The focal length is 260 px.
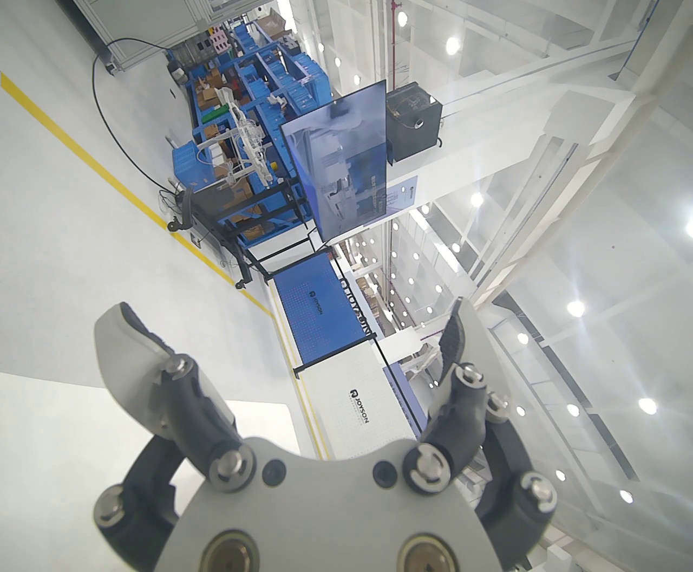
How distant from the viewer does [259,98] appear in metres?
3.087

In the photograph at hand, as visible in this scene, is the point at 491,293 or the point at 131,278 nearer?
the point at 131,278

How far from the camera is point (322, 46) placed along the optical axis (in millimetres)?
5370

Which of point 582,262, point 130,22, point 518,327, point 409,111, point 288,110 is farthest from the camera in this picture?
point 518,327

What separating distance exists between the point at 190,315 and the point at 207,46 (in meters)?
4.323

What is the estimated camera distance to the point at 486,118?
2974 millimetres

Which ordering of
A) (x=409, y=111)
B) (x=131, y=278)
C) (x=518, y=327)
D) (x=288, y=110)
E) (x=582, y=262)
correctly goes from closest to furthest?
(x=131, y=278)
(x=409, y=111)
(x=288, y=110)
(x=582, y=262)
(x=518, y=327)

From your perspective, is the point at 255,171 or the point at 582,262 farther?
the point at 582,262

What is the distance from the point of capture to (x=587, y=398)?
407.8 centimetres

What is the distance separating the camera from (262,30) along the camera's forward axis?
374.7cm

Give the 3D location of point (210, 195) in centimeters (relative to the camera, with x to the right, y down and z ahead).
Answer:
(-101.6, -80.2, 216.6)

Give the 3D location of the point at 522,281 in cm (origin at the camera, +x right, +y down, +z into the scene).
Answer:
(361.1, -16.7, 476.7)

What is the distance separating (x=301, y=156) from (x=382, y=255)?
4913mm

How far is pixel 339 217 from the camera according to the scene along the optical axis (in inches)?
108.60

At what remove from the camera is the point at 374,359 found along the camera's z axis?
10.411 feet

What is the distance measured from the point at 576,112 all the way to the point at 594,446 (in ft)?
17.257

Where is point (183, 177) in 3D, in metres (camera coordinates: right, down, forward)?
(-1.362, -1.045, 2.340)

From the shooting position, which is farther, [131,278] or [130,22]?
[130,22]

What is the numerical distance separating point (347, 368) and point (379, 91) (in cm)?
277.2

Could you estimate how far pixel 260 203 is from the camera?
8.390 feet

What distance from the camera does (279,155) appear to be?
2.826 m

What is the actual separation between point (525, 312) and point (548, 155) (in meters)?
2.836

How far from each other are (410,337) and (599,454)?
3.853 meters
